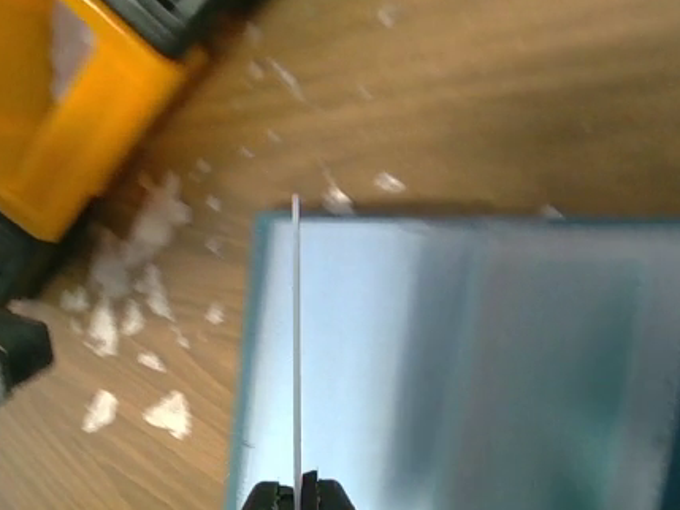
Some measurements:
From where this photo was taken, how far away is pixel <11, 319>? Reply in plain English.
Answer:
18.2 cm.
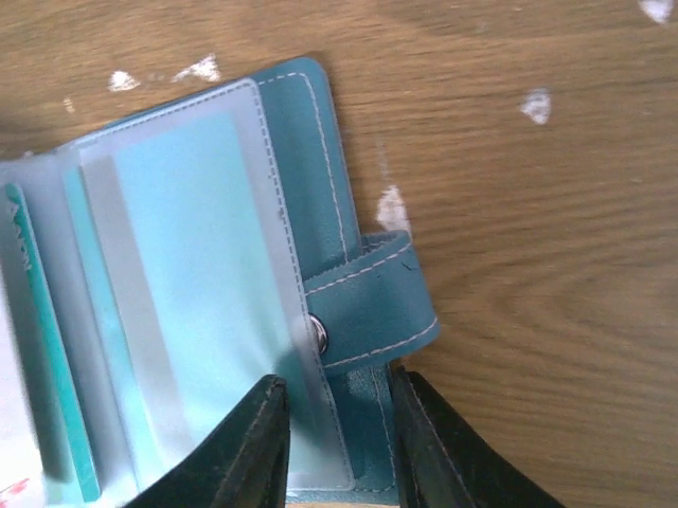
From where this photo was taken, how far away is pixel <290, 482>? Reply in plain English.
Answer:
9.7 cm.
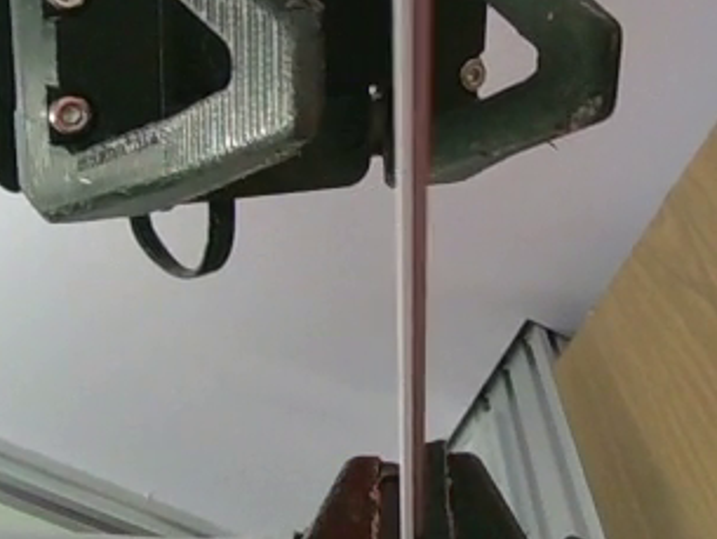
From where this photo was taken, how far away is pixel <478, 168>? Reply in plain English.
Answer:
17.2 cm.
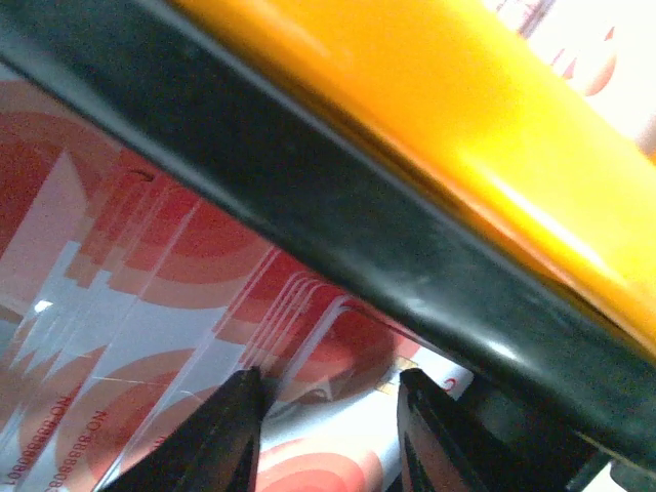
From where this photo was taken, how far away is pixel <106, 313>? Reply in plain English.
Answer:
8.5 cm.
